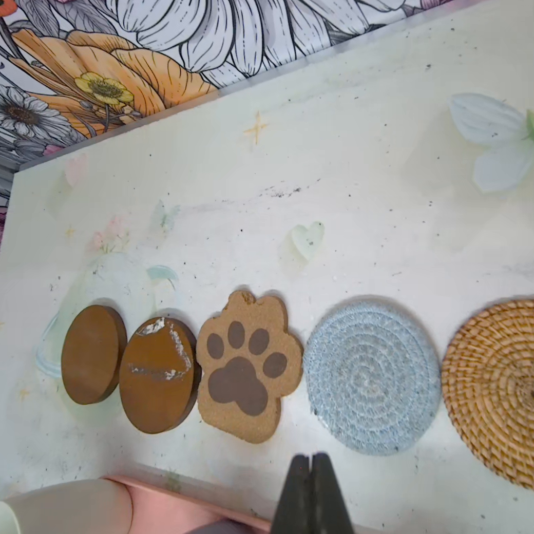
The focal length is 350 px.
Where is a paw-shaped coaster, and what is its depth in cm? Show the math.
Pixel: (249, 353)
Opposite edges: (217, 427), (276, 297)
Span in pixels = √((276 - 217)² + (427 - 297)²) = 143 px
Physical span ≈ 12.3 cm
Distance from the camera = focal length · physical span / span in pixels = 350 · 12.3 / 143 = 30.1 cm
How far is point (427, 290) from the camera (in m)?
0.260
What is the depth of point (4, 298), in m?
0.550
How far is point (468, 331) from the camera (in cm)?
23.9
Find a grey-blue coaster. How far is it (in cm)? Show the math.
Pixel: (372, 362)
Opposite edges: (326, 426), (419, 326)
Span in pixels = √((419 - 326)² + (426 - 326)²) = 137 px
Physical span ≈ 10.2 cm
Distance from the camera = focal length · physical span / span in pixels = 350 · 10.2 / 137 = 26.1 cm
